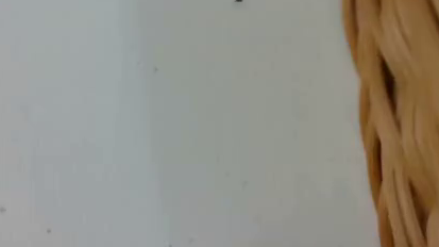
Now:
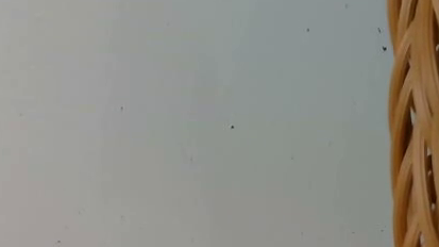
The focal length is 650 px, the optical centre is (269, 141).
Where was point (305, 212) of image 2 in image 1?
hidden
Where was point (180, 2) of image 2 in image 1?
out of view
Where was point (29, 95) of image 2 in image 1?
out of view
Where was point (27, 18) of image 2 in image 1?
out of view
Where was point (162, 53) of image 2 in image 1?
out of view
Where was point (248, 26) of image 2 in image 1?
out of view
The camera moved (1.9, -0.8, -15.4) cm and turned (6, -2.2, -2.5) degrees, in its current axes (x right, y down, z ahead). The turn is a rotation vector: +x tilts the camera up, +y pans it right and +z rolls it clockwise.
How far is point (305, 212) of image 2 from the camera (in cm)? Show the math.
In image 1: hidden, so can't triangulate
Depth by eye ≈ 31.1 cm
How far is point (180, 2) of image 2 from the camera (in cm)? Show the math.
In image 1: out of view, so can't triangulate
Depth by eye ≈ 31.3 cm
